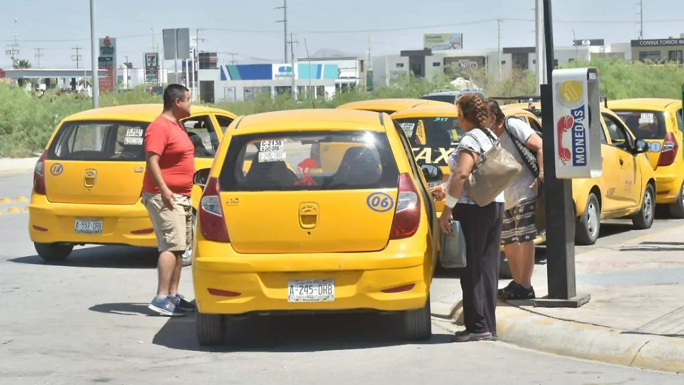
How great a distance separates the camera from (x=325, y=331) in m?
8.45

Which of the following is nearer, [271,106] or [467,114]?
[467,114]

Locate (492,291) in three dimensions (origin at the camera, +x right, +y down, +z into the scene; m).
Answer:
(1.07, 0.71, 7.86)

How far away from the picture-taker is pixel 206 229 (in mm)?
7648

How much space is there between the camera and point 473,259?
7836 millimetres

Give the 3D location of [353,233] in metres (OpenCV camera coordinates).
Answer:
(0.08, 0.28, 7.52)

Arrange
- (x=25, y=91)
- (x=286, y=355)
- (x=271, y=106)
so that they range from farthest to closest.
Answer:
(x=271, y=106), (x=25, y=91), (x=286, y=355)

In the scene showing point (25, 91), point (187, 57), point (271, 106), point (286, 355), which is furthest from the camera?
point (271, 106)

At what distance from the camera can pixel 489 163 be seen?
25.2 feet

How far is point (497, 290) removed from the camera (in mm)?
8781

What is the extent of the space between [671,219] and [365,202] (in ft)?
34.3

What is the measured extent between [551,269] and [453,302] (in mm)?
1286

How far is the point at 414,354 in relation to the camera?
750cm

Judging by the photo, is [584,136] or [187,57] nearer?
[584,136]

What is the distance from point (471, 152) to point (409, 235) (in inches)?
28.6

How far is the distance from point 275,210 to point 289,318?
169cm

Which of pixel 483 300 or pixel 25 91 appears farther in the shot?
pixel 25 91

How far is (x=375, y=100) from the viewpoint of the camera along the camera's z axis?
16625 mm

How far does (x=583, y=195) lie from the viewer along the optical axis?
1252cm

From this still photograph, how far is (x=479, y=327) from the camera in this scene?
7863mm

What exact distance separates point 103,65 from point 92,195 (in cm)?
2615

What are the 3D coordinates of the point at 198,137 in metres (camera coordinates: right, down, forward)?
(-1.65, -0.63, 12.66)

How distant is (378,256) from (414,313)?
1.98ft
